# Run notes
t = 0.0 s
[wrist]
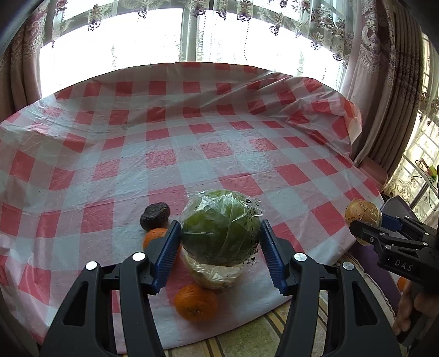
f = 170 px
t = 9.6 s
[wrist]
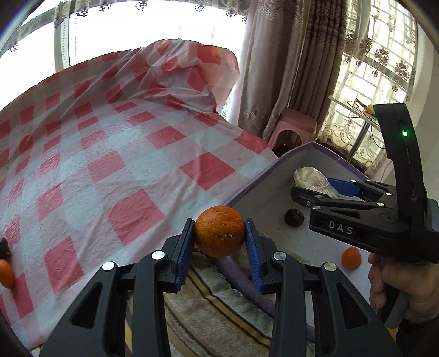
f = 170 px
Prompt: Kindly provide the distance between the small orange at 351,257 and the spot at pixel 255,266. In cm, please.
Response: 29.0

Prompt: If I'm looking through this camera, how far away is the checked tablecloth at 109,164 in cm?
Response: 21.7

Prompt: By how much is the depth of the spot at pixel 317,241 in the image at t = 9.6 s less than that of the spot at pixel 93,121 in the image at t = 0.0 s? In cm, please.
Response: 7.3

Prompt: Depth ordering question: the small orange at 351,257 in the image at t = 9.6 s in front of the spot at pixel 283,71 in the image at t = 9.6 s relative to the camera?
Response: yes

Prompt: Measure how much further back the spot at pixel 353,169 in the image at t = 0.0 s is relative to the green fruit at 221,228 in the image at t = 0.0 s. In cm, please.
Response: 25.0

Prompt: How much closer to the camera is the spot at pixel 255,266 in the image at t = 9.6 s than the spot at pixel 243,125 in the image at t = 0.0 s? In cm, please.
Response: 38.2

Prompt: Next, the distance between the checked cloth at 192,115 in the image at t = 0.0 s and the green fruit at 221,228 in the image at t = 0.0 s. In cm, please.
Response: 45.7

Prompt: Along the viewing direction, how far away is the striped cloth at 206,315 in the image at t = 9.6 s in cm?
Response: 11.1

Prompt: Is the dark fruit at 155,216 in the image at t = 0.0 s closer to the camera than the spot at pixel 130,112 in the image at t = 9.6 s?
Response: yes

